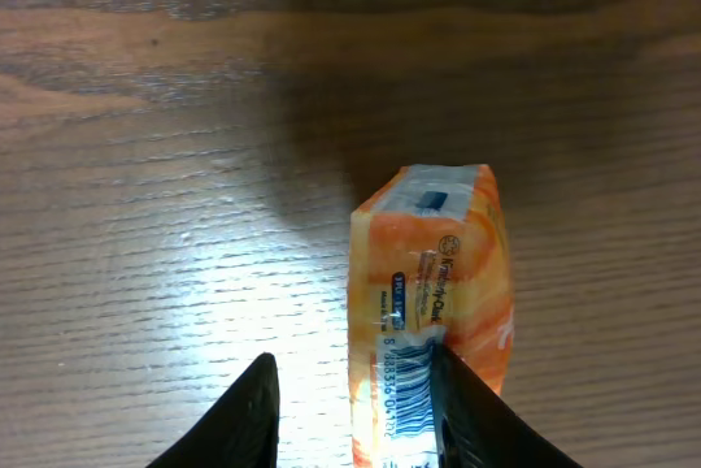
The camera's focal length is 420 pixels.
To center the orange packet on the tool axis, the gripper moves 0.018 m right and 0.025 m up.
